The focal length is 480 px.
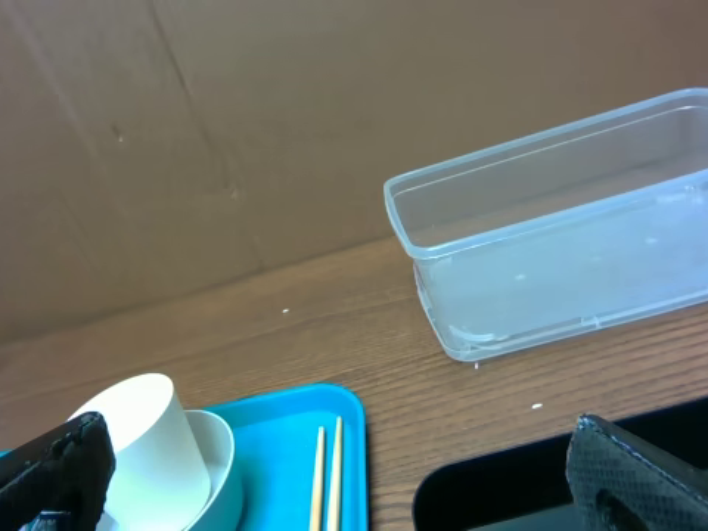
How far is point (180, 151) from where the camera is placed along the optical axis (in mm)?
582

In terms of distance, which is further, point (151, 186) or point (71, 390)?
point (151, 186)

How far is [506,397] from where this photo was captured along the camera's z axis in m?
0.340

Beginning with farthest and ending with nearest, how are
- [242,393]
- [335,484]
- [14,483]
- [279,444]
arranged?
1. [242,393]
2. [279,444]
3. [335,484]
4. [14,483]

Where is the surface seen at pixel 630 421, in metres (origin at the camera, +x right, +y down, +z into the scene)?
(0.141, 0.080, 0.248)

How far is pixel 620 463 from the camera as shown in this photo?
3.11 inches

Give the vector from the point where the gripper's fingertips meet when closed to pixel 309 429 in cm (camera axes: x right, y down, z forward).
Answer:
(-3.1, 9.0, 26.6)

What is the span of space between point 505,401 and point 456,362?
59 millimetres

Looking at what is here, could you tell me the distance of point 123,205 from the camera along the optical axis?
2.007 ft

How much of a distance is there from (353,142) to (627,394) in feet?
1.309

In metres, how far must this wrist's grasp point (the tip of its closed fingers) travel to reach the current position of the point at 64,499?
0.049

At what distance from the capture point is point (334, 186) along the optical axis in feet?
1.995

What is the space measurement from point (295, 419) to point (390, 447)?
0.084m

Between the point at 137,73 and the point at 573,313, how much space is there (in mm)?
517

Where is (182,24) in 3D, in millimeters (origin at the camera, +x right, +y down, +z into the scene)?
(-190, -266, 518)

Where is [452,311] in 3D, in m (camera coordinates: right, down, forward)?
(0.074, 0.035, 0.364)

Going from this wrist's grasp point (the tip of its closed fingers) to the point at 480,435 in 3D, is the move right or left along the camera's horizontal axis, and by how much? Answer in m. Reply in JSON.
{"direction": "right", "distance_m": 0.086}

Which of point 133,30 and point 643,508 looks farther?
point 133,30

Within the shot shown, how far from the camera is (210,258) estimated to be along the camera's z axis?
2.131ft

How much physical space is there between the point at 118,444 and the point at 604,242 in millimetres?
333

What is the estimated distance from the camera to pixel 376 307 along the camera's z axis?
495 millimetres

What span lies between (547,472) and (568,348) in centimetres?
13.4

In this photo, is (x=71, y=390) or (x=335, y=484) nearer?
(x=335, y=484)

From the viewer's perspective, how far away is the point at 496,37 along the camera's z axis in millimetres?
535

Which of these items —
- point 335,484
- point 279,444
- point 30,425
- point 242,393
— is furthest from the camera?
point 30,425

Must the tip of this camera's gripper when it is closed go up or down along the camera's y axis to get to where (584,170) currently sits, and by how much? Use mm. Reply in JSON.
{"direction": "up", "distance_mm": 131}

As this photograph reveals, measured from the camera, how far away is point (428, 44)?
1.757ft
